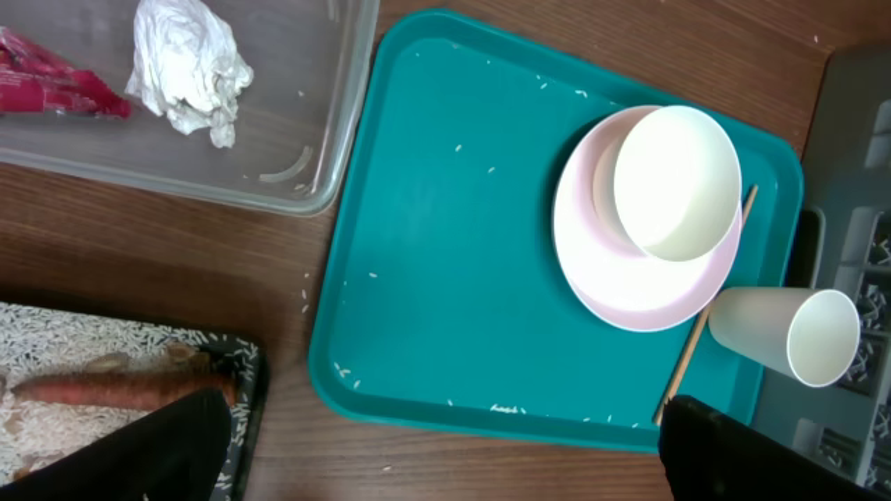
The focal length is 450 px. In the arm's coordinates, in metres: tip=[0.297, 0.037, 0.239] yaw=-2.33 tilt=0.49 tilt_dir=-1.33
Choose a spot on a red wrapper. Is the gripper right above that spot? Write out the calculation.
Red wrapper: at (41, 77)
Where the gripper would land: (353, 281)
Gap right in the picture ~ -0.169 m
Gap up in the picture ~ 0.119 m
Picture right, in the arm's axes = (cos(yaw), sin(yaw)) = (cos(-2.33), sin(-2.33)) = (-0.688, -0.725)
Picture up, in the arm's axes = (-sin(yaw), cos(yaw)) = (0.725, -0.688)
Move = gap right * picture right + gap up * picture up = -0.169 * (-0.688, -0.725) + 0.119 * (0.725, -0.688) = (0.203, 0.041) m
Target = tip + move = (0.297, 0.037) + (0.203, 0.041) = (0.500, 0.078) m
Distance to move = sqrt(0.203**2 + 0.041**2) = 0.207 m
Lined up (within 0.02 m)? 0.207 >= 0.02, so no
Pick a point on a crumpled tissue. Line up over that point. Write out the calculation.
Crumpled tissue: at (188, 63)
Where the gripper would land: (353, 281)
Gap right in the picture ~ -0.096 m
Gap up in the picture ~ 0.131 m
Picture right, in the arm's axes = (cos(yaw), sin(yaw)) = (cos(-2.33), sin(-2.33)) = (-0.688, -0.725)
Picture up, in the arm's axes = (-sin(yaw), cos(yaw)) = (0.725, -0.688)
Move = gap right * picture right + gap up * picture up = -0.096 * (-0.688, -0.725) + 0.131 * (0.725, -0.688) = (0.161, -0.021) m
Target = tip + move = (0.297, 0.037) + (0.161, -0.021) = (0.458, 0.016) m
Distance to move = sqrt(0.161**2 + (-0.021)**2) = 0.162 m
Lined up before moving (within 0.02 m)? 0.162 >= 0.02, so no
